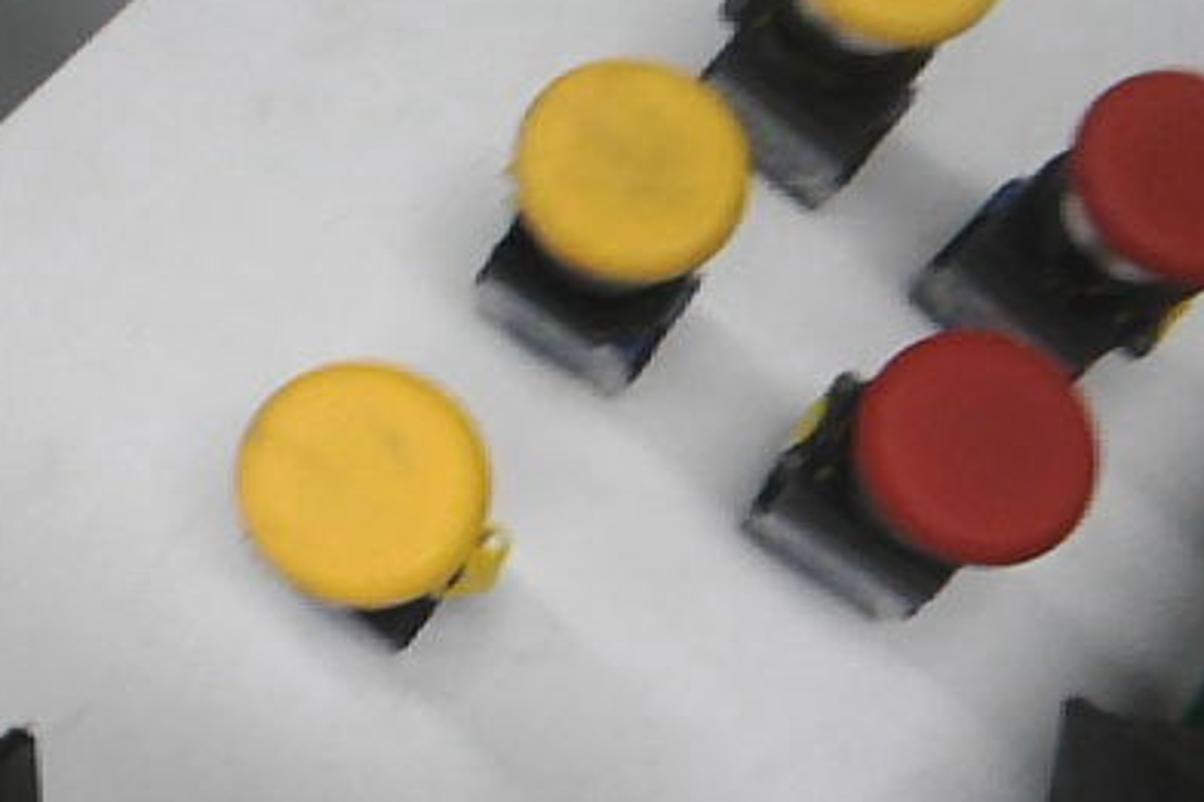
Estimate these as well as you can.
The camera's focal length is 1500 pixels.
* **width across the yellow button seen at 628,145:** 3.7 cm
